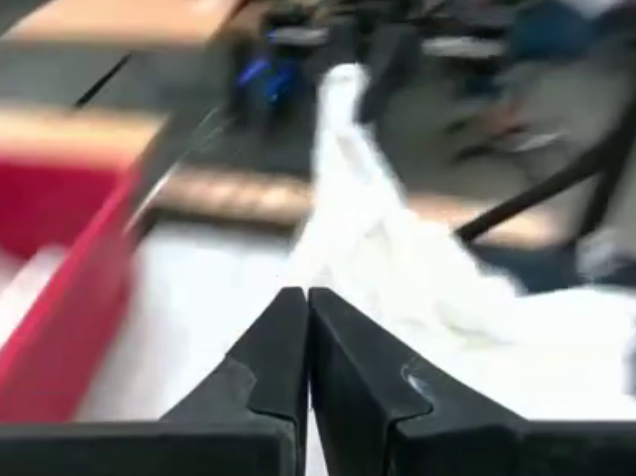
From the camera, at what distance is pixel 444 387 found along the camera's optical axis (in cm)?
6.8

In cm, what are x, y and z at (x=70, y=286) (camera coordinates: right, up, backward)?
(-26.3, -5.1, -54.6)

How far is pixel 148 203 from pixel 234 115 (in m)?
1.751

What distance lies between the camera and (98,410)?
0.672 m

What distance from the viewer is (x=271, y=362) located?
72 millimetres

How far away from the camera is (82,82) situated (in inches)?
119.70

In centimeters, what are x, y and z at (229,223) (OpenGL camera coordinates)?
(-16.6, 2.8, -99.1)

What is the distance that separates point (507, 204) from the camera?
0.859 meters

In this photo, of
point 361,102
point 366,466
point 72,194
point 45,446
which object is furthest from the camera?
point 72,194

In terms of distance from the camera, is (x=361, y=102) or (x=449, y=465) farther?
(x=361, y=102)

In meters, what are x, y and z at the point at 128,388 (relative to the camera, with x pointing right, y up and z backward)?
(-0.254, -0.203, -0.701)

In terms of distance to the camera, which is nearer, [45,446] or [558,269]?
[45,446]

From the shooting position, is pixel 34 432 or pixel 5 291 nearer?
pixel 34 432

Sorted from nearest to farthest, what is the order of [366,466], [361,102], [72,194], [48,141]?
[366,466] < [361,102] < [72,194] < [48,141]

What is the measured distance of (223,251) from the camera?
93.2 cm

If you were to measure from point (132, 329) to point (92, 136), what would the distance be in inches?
23.20

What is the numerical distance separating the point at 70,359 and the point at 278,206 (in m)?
0.518

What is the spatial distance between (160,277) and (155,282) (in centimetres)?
1.3

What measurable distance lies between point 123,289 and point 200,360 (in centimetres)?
15.0

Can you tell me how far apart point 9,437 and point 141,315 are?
2.687 feet

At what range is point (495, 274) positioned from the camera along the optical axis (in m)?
0.797

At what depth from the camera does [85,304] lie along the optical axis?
0.606 metres

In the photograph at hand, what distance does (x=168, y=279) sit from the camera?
0.868m
